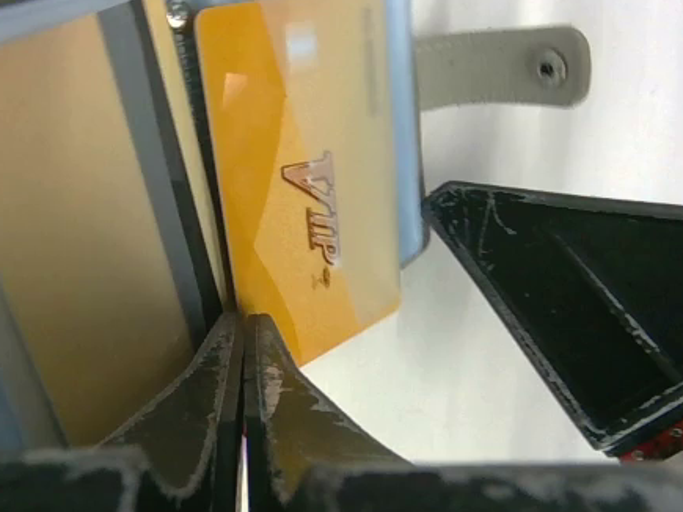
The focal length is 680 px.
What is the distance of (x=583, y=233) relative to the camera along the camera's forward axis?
0.600ft

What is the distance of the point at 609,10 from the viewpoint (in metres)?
0.339

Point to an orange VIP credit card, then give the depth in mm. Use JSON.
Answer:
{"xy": [306, 165], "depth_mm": 154}

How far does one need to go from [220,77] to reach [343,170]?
42mm

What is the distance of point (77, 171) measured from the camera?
11.0 centimetres

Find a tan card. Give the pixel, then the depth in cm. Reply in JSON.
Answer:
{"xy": [33, 212], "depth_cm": 10.4}

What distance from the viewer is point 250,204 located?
0.144 metres

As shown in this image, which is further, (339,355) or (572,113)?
(572,113)

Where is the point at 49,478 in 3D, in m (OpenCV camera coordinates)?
(-0.014, 0.011, 0.031)

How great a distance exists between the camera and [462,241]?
19.4 cm

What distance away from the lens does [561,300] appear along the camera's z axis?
0.600ft

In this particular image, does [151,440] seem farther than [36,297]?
No

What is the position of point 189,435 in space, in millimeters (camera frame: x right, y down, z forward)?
(-19, 22, 81)

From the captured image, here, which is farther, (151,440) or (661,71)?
(661,71)

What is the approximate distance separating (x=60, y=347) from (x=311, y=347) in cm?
6.8

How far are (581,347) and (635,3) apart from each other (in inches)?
10.15

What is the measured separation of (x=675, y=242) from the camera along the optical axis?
0.175 m

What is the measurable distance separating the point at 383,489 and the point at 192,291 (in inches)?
4.28

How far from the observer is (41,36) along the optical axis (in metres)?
0.100
